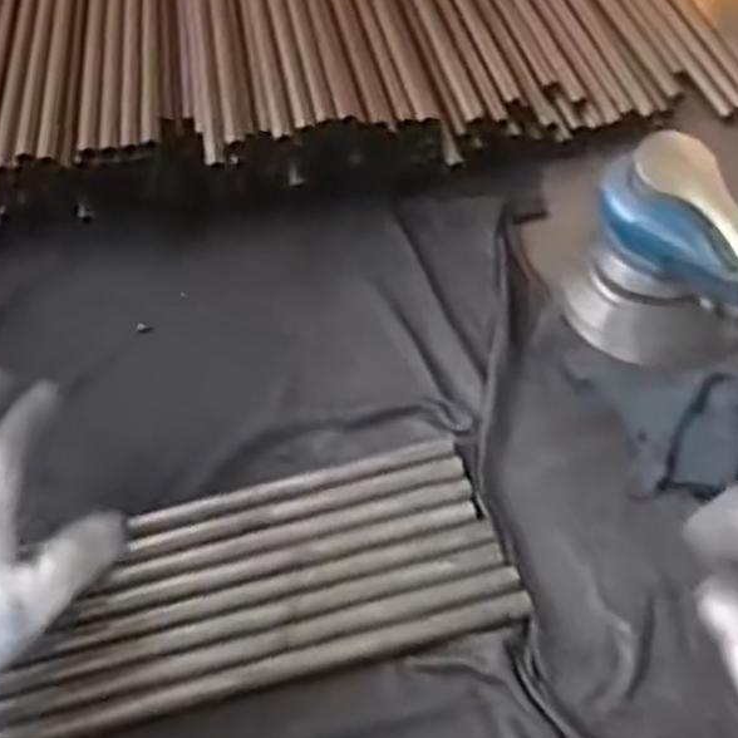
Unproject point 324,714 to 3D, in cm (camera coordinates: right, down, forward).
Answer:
(-2.2, 16.9, 46.6)

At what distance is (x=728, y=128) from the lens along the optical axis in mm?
705

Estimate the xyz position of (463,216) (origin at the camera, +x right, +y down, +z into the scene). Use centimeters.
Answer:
(6.8, -11.0, 65.4)

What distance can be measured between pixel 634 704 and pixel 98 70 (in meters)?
0.545

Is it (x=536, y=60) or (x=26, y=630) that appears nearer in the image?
(x=26, y=630)

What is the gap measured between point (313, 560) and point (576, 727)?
15.4 cm

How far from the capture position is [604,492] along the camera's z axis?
51.9cm

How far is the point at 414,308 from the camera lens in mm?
617

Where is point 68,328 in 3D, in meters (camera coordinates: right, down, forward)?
(-0.201, -0.028, 0.609)

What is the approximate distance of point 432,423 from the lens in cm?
55.5

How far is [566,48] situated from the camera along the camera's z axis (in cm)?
73.3

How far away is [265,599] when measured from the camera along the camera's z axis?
49.3cm

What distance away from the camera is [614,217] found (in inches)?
20.32

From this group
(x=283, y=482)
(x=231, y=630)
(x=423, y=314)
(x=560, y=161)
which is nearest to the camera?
(x=231, y=630)

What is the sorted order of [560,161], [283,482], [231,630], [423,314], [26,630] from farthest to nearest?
[560,161], [423,314], [283,482], [231,630], [26,630]

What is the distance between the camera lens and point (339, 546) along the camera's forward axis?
0.510m

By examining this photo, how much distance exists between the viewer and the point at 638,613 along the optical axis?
48.3 centimetres

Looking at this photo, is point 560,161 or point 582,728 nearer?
point 582,728

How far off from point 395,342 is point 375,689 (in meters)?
0.219

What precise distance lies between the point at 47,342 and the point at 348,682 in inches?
11.55

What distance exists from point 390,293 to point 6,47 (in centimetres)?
39.6

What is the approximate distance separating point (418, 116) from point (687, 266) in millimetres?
225

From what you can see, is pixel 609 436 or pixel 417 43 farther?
pixel 417 43
